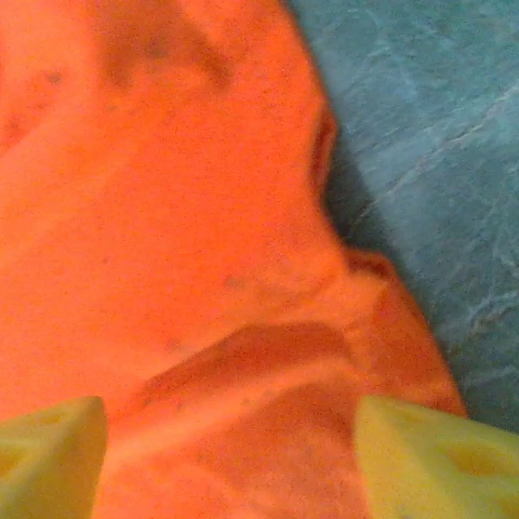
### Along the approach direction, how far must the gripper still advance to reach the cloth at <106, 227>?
5.8 centimeters

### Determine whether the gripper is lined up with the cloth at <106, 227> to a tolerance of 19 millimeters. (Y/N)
N

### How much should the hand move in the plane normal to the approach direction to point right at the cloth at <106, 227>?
left: 4.0 centimeters / up: 2.1 centimeters

